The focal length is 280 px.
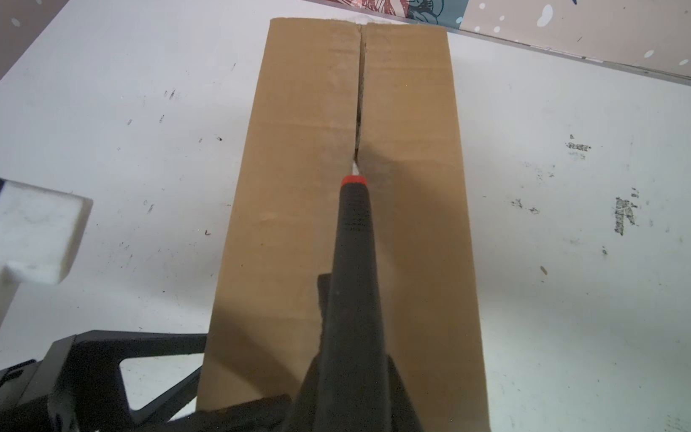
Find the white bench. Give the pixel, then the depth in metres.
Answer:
(605, 308), 0.296 metres

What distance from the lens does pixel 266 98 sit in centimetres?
18.7

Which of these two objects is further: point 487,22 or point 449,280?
point 487,22

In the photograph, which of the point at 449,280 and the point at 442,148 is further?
the point at 442,148

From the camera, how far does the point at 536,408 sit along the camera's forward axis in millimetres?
269

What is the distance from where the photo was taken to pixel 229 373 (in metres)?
0.13

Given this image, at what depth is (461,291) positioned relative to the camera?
147mm

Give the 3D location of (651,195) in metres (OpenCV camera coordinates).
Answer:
(0.375, -0.024, 0.336)

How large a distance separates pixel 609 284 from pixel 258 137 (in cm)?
38.2

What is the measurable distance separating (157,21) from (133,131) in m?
0.19

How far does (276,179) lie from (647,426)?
395 millimetres

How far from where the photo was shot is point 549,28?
41.4cm

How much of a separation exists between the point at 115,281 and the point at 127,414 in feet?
0.66

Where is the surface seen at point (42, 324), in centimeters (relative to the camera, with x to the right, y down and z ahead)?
(-30.4, 10.1, 29.6)

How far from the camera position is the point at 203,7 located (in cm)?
43.7

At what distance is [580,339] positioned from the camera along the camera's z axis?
28.7 centimetres

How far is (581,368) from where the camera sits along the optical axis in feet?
0.92

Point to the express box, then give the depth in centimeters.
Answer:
(299, 243), 15.4 centimeters

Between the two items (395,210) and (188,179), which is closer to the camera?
(395,210)
